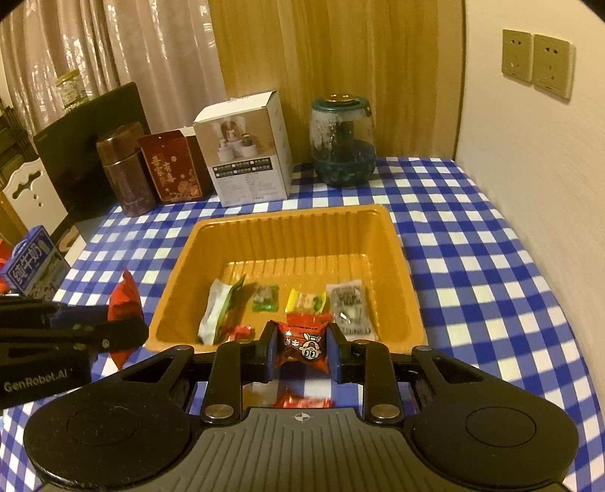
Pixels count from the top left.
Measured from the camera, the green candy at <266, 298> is 0.340 m away.
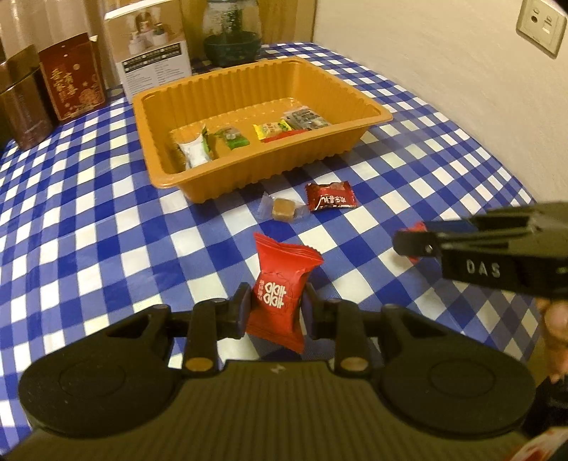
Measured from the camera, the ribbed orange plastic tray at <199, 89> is 0.330 m away.
